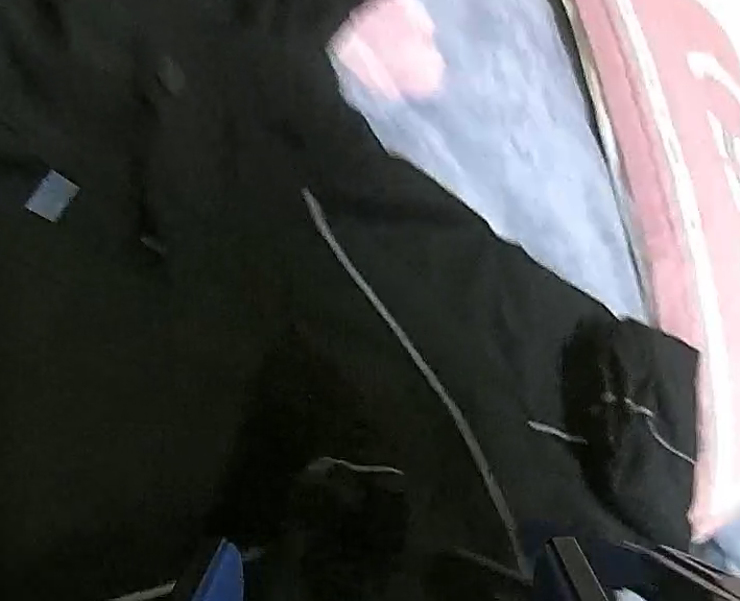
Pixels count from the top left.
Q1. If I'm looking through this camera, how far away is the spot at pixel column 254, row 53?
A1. around 279 millimeters

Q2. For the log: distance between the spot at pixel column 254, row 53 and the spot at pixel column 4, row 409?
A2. around 190 millimeters

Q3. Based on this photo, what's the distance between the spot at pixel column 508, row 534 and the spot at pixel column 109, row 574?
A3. around 222 millimeters

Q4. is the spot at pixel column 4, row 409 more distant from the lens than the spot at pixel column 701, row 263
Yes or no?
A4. no

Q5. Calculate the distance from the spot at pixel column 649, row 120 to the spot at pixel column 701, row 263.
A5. around 155 millimeters

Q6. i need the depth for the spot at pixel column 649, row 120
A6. around 594 millimeters

